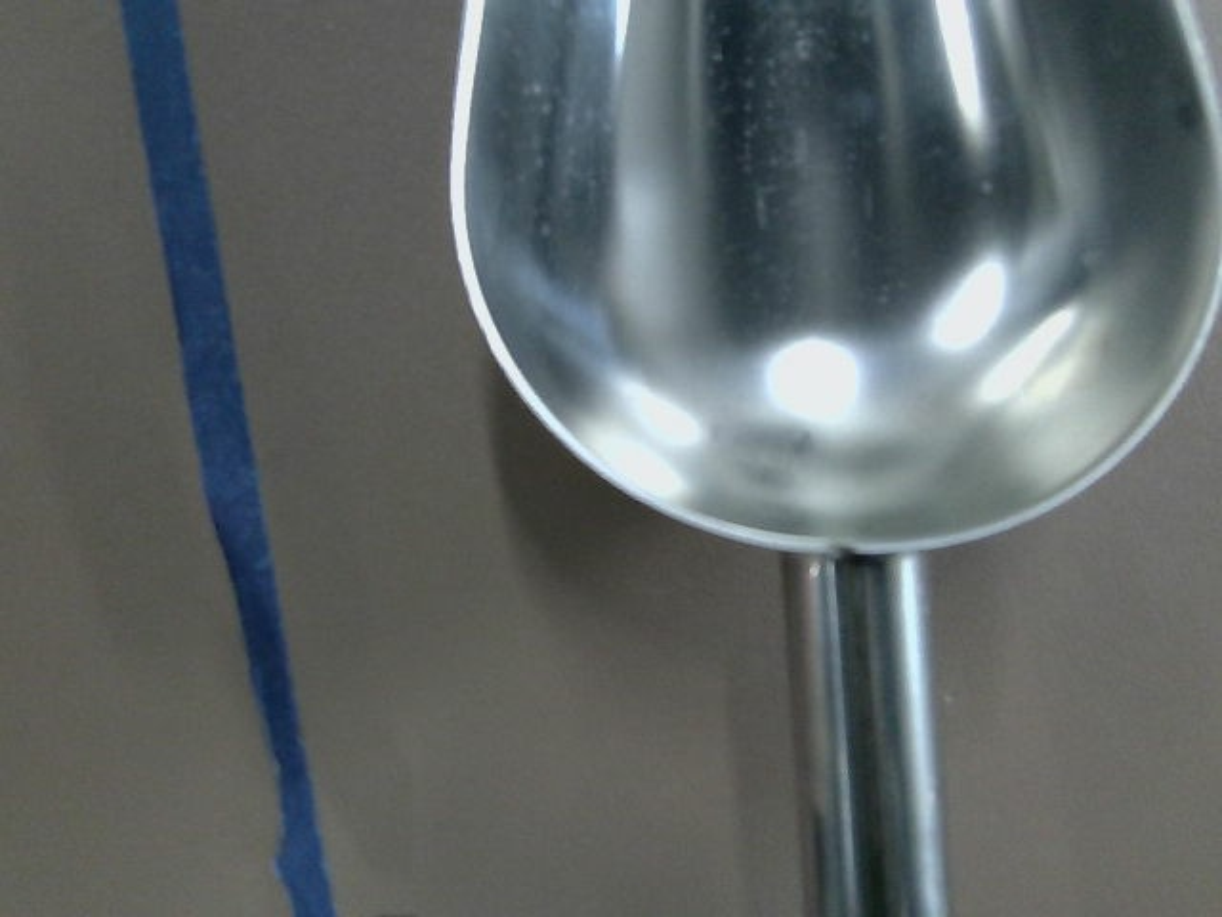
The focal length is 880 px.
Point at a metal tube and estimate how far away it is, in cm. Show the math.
Location: (860, 654)
Edge pixels: (794, 741), (933, 731)
Size in pixels = sqrt((933 - 794)^2 + (741 - 731)^2) = 139 px
True size ≈ 2.0 cm
Depth = focal length * true size / size in pixels = 880 * 2.0 / 139 = 12.7 cm
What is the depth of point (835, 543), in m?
0.110
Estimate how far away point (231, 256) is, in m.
0.152
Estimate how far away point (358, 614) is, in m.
0.158
